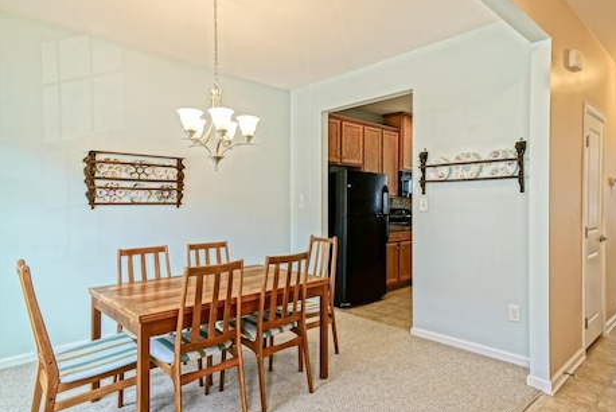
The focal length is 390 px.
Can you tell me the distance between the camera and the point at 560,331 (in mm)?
2572

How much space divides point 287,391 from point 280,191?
2613mm

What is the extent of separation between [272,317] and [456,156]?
6.63 feet

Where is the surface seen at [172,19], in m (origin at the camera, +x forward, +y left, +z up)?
(2.99, 1.00, 1.38)

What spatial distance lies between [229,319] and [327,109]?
2916mm

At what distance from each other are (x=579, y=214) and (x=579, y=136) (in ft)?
1.90

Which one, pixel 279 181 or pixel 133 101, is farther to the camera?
pixel 279 181

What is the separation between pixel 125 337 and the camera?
224cm

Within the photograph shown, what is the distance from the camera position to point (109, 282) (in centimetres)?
342

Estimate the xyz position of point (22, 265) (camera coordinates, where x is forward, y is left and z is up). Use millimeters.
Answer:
(1768, 1270, -270)

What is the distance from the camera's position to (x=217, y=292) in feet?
6.61

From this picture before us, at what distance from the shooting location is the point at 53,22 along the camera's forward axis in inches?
122

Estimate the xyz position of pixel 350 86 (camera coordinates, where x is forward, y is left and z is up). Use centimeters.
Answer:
(416, -46, 125)

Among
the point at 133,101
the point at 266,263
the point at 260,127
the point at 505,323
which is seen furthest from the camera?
the point at 260,127

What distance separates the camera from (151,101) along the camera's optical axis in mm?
3652

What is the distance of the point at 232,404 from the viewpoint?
2334mm

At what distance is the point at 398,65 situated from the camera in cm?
370

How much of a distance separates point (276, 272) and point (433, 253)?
1714 millimetres

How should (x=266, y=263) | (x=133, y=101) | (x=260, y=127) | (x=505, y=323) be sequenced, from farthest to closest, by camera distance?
(x=260, y=127) > (x=133, y=101) > (x=505, y=323) > (x=266, y=263)

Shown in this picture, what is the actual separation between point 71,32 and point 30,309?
2460 millimetres

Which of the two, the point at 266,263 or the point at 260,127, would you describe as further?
the point at 260,127

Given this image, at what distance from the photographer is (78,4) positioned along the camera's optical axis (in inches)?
111
